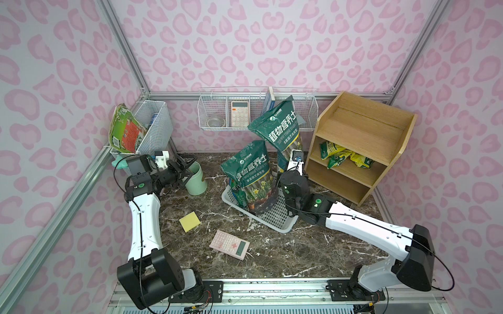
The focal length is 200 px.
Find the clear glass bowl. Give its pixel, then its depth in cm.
(213, 122), 98.4 cm
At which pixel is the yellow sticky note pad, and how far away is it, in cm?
(188, 222), 93.6 cm
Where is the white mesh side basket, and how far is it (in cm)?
(158, 121), 89.0 cm
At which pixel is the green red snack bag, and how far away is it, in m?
(125, 132), 0.744 m
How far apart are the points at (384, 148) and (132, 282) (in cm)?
90.9
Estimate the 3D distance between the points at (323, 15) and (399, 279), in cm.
89.9
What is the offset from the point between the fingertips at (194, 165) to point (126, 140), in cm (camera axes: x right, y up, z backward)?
-25.5, 9.7, 1.6
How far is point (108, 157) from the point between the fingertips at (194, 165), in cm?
28.8
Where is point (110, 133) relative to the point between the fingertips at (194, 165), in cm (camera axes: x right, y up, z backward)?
-25.0, 11.0, 9.9
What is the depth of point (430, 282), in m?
0.416
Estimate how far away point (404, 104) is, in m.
0.924
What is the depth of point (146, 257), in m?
0.408
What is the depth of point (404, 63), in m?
0.864
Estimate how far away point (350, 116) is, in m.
0.928
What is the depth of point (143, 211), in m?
0.487
